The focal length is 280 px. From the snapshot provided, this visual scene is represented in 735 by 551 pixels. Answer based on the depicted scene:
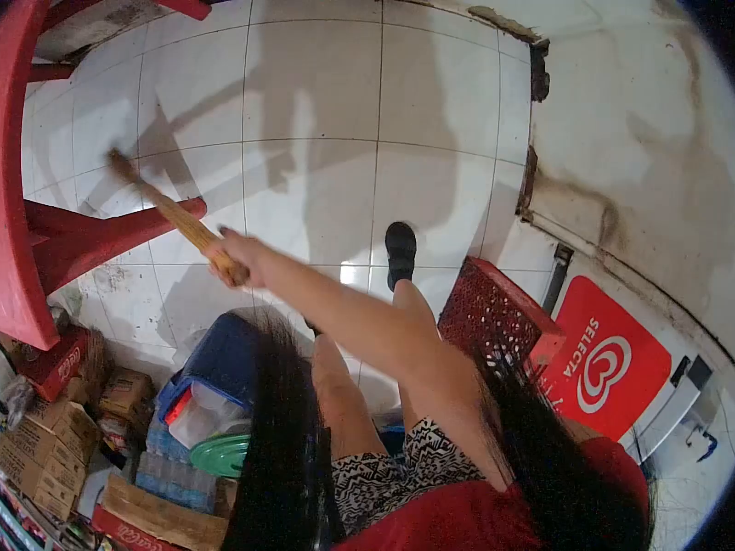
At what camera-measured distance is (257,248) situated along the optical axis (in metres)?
0.303

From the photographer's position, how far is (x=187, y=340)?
0.958m

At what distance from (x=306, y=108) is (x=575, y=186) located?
83.8 cm

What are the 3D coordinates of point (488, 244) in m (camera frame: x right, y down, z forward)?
(0.450, -0.115, 0.977)

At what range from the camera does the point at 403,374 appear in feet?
0.854

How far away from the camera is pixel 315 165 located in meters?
0.773

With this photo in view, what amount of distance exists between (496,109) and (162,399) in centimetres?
149.5

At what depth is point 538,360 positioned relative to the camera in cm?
59.9

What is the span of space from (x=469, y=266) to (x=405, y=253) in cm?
23.4

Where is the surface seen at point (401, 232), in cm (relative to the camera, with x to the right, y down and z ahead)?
(11.1, -13.7, 89.4)

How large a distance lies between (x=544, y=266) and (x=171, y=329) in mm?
1567

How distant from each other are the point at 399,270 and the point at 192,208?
2.306ft

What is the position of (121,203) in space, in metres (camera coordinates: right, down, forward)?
(-0.862, -0.262, 0.689)

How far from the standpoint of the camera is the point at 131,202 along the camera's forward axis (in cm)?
65.8

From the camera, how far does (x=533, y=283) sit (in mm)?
1207

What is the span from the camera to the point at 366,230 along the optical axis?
88.4 cm

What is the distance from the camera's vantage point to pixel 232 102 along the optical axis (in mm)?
656

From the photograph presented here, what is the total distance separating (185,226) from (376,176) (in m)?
0.590
